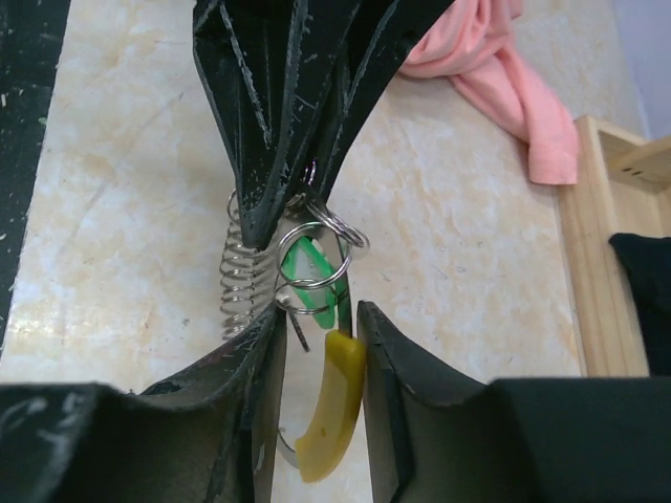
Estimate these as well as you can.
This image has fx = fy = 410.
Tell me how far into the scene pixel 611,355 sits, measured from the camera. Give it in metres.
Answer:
About 0.377 m from the camera.
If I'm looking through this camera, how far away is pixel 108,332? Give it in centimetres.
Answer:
Maybe 22.2 cm.
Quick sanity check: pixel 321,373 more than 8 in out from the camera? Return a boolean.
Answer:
True
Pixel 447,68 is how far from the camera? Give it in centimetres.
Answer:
About 35.9 cm from the camera.
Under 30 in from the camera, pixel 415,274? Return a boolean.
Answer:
True
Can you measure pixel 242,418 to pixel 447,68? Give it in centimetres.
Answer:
Just about 36.0 cm.
